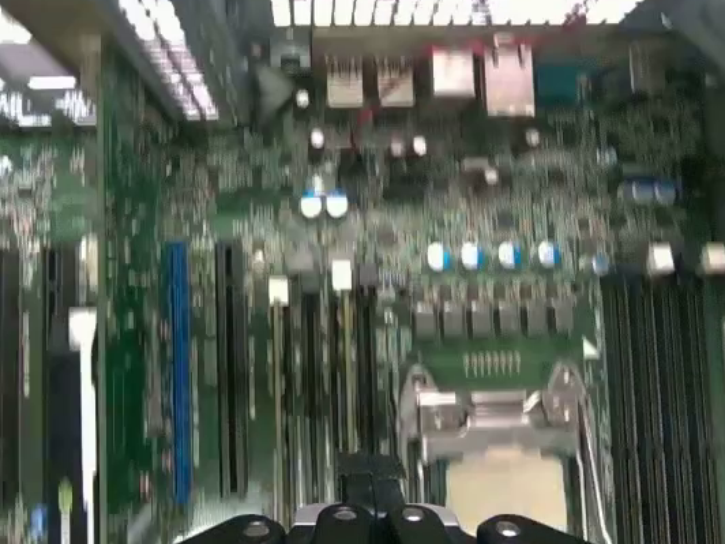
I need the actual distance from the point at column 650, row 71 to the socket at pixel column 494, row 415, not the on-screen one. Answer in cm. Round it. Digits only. 13
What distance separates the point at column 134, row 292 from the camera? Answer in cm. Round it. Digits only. 14
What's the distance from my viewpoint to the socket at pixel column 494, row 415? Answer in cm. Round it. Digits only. 20
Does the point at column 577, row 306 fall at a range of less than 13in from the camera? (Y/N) Y
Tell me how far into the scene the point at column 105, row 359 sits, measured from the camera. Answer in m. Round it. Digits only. 0.12
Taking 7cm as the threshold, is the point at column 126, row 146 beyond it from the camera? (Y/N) Y
